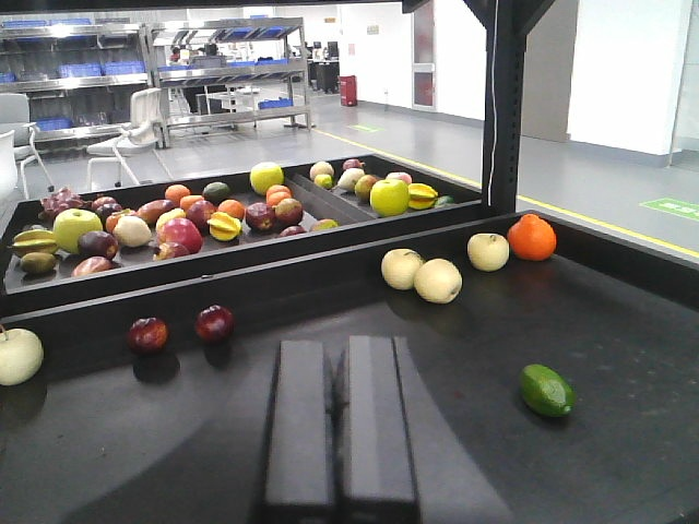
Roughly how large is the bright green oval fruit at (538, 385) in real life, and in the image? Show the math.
True span ≈ 7.2 cm
Edges: (522, 371), (568, 412)
Apparent span = √((568 − 522)² + (412 − 371)²) = 62 px
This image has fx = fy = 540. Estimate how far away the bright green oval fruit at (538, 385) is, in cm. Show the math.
Distance from the camera = focal length × true span / apparent span = 540 × 7.2 / 62 = 62.7 cm
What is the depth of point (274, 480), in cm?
7.7
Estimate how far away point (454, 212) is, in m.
1.275
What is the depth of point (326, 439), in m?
0.086
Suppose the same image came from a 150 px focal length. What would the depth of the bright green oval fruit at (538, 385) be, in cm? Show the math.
Distance from the camera = focal length × true span / apparent span = 150 × 7.2 / 62 = 17.4 cm
